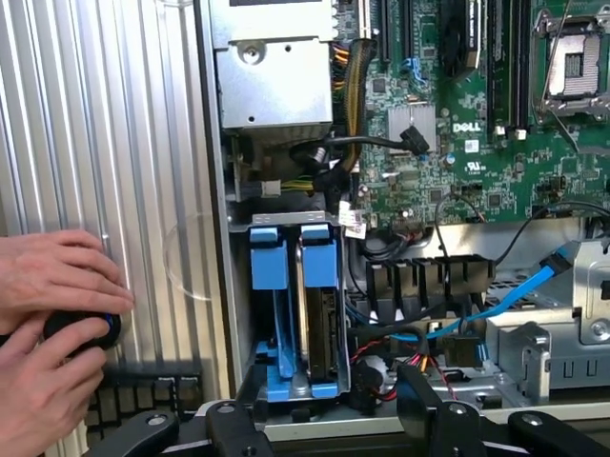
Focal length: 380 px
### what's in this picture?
An opened Dell desktop computer with its green motherboard, blue drive caddies and cables exposed, with a person's hands holding a dark object on the left and black gripper fingers at the bottom.

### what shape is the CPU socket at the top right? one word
Square

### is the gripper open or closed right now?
The gripper is open, with a gap between its two black fingers.

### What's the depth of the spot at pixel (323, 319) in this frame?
24.4 centimeters

